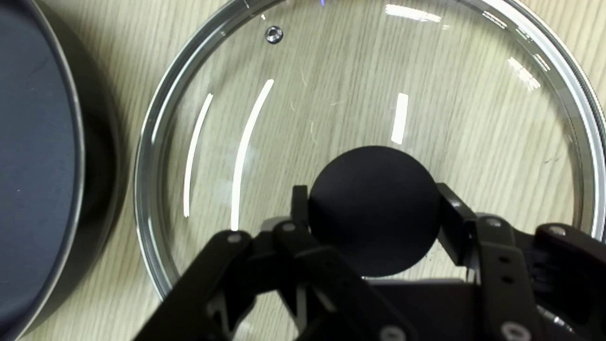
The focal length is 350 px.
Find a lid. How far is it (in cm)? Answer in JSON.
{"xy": [40, 128], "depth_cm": 24.7}
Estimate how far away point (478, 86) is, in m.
0.216
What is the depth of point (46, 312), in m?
0.197
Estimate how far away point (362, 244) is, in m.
0.146
